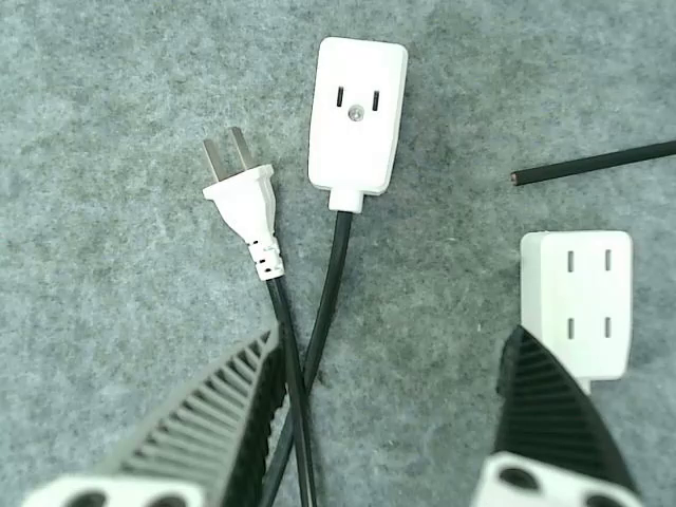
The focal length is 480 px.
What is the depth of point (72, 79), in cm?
16.5
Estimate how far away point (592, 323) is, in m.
0.146
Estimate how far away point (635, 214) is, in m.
0.166
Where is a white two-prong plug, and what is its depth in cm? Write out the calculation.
Pixel: (243, 195)
Opposite edges: (217, 207), (275, 201)
Apparent size = √((275 − 217)² + (207 − 201)²) = 58 px
Physical size ≈ 1.8 cm
Depth = focal length × physical size / apparent size = 480 × 1.8 / 58 = 14.9 cm
